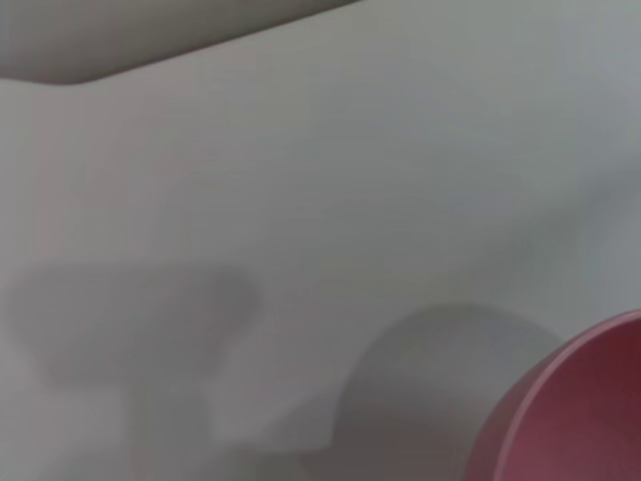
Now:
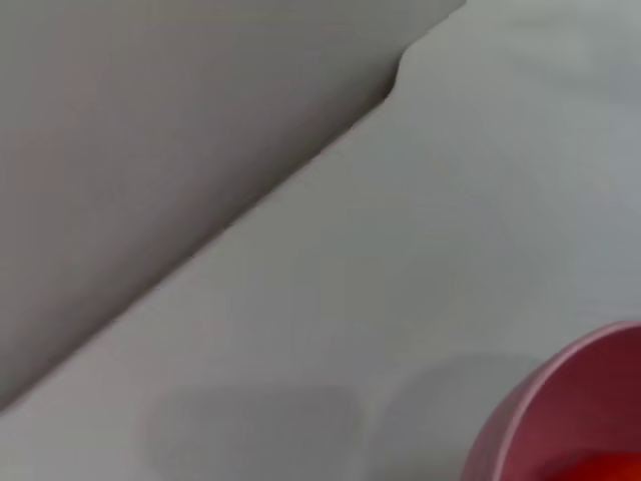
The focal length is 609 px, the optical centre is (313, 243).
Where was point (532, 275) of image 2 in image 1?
[593, 147]
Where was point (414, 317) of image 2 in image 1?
[481, 146]
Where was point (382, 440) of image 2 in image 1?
[429, 231]
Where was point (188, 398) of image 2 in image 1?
[262, 143]
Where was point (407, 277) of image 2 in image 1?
[483, 112]
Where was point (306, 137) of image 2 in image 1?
out of view
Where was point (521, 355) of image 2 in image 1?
[566, 205]
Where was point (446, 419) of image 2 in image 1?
[489, 232]
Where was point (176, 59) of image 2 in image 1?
out of view
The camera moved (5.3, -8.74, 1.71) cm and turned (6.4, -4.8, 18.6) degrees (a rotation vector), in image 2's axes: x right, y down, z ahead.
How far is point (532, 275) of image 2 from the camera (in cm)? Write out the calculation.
In image 1: (593, 147)
Lens distortion: small
Corrected for the turn = (593, 147) rotated by (-6.4, 4.8, -18.6) degrees = (614, 118)
Disparity in y = 118 - 275 = -157 px
Pixels from centre = 118 - 243 = -125 px
Depth = (focal length * move down - pixels from centre * move ahead) / disparity = (609 * (-8.74) - (-125) * 1.71) / (-157) = (-5322.66 - (-213.75)) / (-157) = -5108.91 / (-157) = 32.5 cm
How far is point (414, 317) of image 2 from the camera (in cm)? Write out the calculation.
In image 1: (481, 146)
Lens distortion: small
Corrected for the turn = (481, 146) rotated by (-6.4, 4.8, -18.6) degrees = (504, 155)
Disparity in y = 155 - 317 = -162 px
Pixels from centre = 155 - 243 = -88 px
Depth = (focal length * move down - pixels from centre * move ahead) / disparity = (609 * (-8.74) - (-88) * 1.71) / (-162) = (-5322.66 - (-150.48)) / (-162) = -5172.18 / (-162) = 31.9 cm
